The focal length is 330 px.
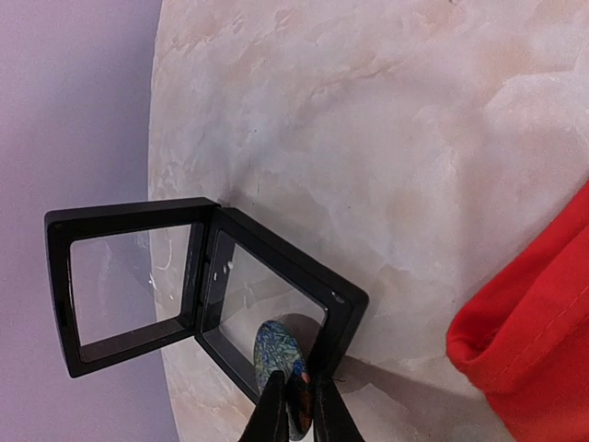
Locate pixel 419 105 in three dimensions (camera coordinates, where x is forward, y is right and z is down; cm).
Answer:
(7.8, 3.3, -3.1)

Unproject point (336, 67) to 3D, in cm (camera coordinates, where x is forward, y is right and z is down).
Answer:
(9.4, 1.3, -4.8)

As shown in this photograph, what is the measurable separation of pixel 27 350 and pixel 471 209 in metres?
0.267

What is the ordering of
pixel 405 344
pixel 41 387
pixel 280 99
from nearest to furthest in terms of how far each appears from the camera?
pixel 405 344 → pixel 280 99 → pixel 41 387

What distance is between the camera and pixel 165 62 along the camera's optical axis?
6.69 inches

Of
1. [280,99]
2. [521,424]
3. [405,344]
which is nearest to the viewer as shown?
[521,424]

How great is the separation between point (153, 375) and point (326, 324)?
219mm

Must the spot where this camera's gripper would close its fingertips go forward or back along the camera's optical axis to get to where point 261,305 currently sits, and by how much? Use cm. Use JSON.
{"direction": "forward", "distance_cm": 2.9}

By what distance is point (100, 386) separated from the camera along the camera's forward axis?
0.668 feet

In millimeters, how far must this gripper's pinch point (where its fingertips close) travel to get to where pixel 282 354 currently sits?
11

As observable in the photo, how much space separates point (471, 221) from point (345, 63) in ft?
0.196

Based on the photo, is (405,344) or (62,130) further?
(62,130)

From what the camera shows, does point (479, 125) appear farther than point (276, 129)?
No

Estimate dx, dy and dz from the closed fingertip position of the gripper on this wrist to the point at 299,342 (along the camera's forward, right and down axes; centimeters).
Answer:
(1.5, 0.0, -0.8)

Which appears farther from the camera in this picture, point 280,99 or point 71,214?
point 280,99

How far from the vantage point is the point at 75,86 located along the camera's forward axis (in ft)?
0.590

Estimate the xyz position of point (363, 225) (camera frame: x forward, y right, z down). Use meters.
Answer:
(0.093, 0.020, 0.001)

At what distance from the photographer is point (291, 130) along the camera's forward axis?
0.108 meters

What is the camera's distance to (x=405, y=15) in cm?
7.7

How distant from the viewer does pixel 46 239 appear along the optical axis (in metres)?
0.081

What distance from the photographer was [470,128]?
0.230 feet

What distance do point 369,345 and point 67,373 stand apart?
227mm

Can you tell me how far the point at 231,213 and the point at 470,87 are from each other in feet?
0.305

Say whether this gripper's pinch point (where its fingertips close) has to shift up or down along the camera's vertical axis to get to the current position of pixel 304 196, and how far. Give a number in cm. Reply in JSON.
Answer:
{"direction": "up", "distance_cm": 5.9}

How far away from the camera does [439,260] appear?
7.9cm

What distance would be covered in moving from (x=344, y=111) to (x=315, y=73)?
0.74 inches

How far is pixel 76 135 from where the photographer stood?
0.187 m
